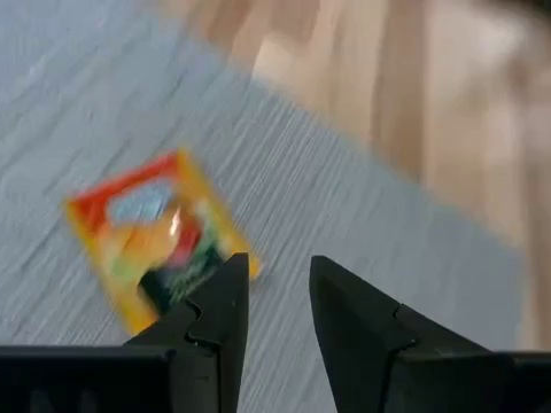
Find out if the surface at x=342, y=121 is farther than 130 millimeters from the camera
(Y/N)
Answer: Y.
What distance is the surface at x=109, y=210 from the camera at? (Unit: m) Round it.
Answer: 0.17 meters.
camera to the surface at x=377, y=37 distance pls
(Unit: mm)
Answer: 299 millimeters.
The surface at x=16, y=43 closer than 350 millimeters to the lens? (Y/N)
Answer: Y.
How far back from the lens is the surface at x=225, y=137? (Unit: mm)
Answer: 211 millimeters.
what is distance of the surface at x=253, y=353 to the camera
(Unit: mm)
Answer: 171 millimeters.
